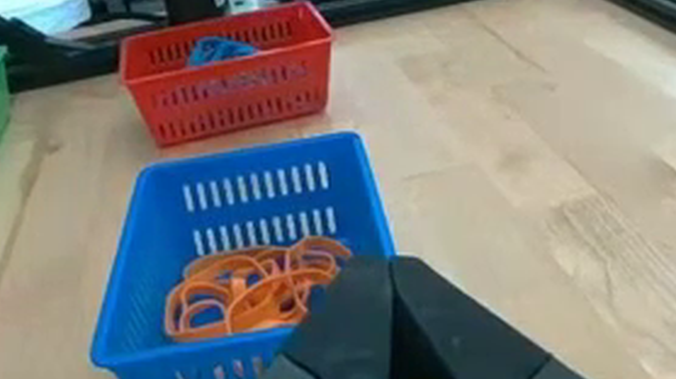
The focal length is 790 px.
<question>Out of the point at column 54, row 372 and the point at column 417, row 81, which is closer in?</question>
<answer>The point at column 54, row 372 is closer.</answer>
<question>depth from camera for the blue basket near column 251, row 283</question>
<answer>It's 0.368m away.</answer>
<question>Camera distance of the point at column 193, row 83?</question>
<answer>Somewhere near 0.535m.</answer>
